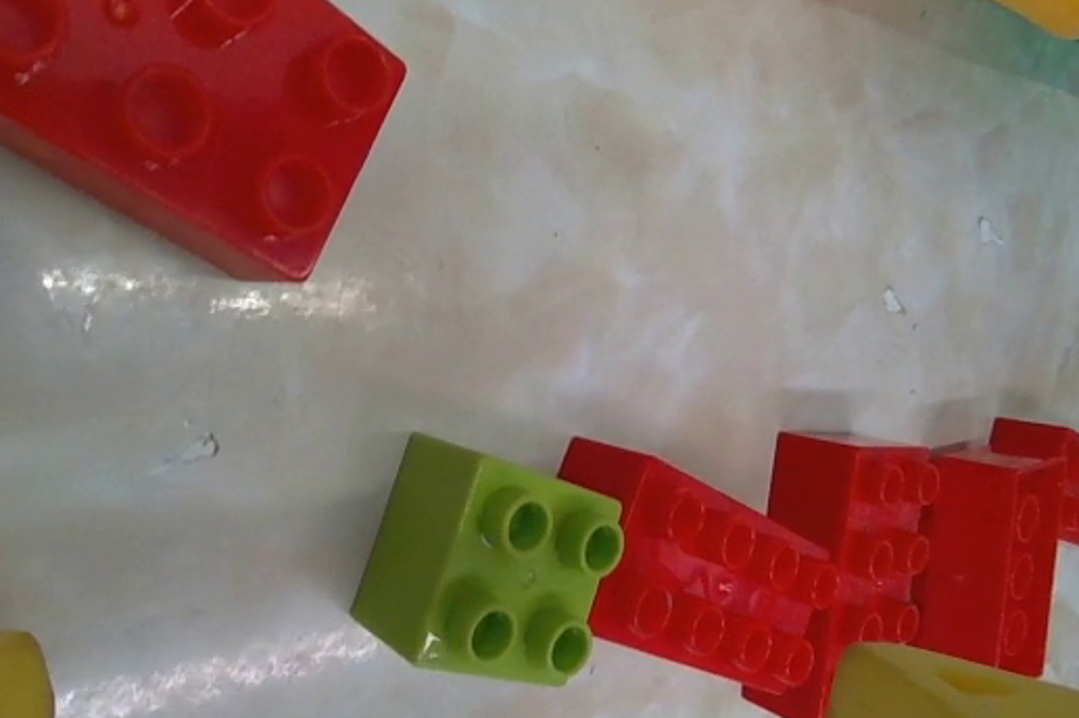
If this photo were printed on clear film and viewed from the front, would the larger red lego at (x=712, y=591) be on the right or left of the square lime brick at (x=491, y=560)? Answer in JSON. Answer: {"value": "right"}
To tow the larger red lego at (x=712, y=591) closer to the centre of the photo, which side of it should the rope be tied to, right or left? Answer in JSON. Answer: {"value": "left"}
